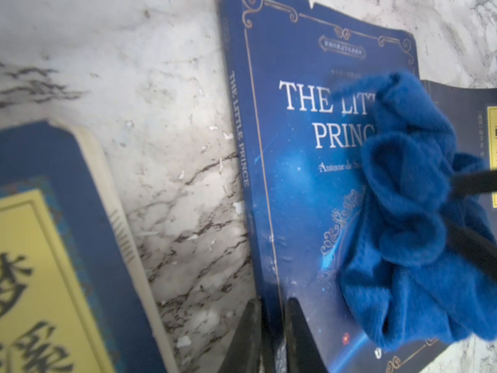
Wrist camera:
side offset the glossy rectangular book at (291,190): 1.1cm right
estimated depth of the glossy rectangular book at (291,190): 10.2cm
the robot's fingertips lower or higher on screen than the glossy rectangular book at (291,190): lower
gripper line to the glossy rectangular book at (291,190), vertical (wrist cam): 4.0cm up
